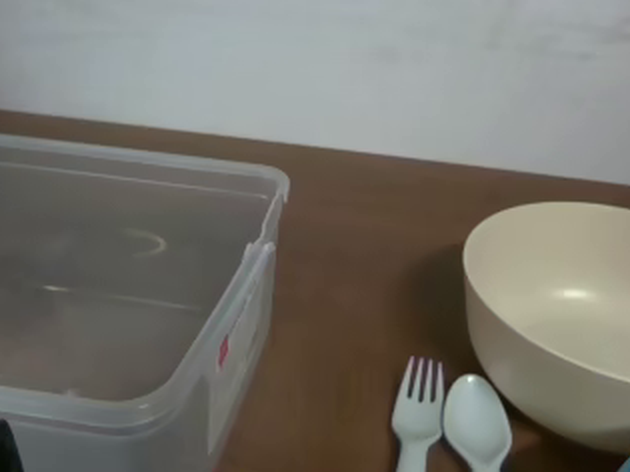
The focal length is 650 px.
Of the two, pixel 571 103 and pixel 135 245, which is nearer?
pixel 135 245

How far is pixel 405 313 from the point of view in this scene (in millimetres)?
412

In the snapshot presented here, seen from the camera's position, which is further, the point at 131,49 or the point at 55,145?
the point at 131,49

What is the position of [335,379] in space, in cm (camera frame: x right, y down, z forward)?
(1.1, 7.8, 35.9)

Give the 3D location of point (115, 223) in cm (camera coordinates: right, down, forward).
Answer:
(-11.7, -0.8, 38.4)

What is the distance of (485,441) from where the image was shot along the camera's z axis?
12.15 inches

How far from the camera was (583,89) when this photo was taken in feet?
1.83

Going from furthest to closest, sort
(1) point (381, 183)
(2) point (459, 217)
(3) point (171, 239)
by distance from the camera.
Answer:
(1) point (381, 183) > (2) point (459, 217) > (3) point (171, 239)

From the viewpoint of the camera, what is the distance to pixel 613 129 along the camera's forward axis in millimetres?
570

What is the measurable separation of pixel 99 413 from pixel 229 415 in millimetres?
109

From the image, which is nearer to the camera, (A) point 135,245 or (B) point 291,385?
(B) point 291,385

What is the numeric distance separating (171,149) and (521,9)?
0.34 meters

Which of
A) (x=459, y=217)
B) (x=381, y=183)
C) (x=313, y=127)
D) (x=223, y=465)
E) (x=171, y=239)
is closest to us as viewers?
(x=223, y=465)

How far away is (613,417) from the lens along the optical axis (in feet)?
0.92

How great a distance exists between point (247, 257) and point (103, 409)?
0.332ft

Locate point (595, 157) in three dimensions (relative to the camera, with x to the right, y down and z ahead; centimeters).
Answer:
(25.8, -7.3, 58.6)

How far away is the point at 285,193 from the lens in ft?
1.10

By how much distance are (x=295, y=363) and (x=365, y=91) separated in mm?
317

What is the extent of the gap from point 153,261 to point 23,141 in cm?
10.2

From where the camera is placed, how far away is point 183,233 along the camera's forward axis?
0.38 metres

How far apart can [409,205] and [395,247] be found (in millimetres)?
72

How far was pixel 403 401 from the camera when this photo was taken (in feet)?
1.11

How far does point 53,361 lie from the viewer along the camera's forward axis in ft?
1.19
